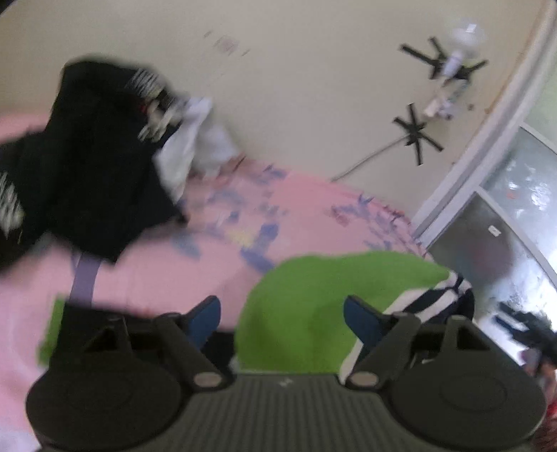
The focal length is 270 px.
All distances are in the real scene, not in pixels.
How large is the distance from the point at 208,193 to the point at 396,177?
20.98 inches

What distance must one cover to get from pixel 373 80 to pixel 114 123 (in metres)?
0.50

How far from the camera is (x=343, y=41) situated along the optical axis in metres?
0.41

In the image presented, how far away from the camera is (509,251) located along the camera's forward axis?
518 mm

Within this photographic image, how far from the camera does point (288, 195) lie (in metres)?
0.53

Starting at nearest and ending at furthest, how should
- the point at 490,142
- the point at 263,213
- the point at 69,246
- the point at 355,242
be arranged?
the point at 69,246 < the point at 263,213 < the point at 355,242 < the point at 490,142

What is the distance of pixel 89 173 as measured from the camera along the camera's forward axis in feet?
0.75

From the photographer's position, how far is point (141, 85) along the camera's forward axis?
282mm

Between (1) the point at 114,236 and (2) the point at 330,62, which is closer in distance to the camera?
(1) the point at 114,236

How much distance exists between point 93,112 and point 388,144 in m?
0.62

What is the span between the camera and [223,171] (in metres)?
0.48

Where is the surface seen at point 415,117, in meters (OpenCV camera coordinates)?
(0.340, -0.277, 0.558)

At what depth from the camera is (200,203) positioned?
0.37 metres

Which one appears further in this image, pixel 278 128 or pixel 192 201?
pixel 278 128

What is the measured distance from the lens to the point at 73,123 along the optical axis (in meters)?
0.22

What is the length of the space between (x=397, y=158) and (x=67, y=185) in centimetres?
70.1

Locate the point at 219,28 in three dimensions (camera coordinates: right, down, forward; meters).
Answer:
(-0.104, -0.342, 0.352)

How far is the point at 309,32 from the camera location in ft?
1.28

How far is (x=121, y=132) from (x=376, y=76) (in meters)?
0.50

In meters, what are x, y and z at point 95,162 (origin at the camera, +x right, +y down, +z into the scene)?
(-0.207, -0.074, 0.239)

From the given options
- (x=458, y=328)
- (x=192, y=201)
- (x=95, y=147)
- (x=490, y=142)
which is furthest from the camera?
(x=490, y=142)

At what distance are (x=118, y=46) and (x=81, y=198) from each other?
0.31m

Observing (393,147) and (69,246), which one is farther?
(393,147)
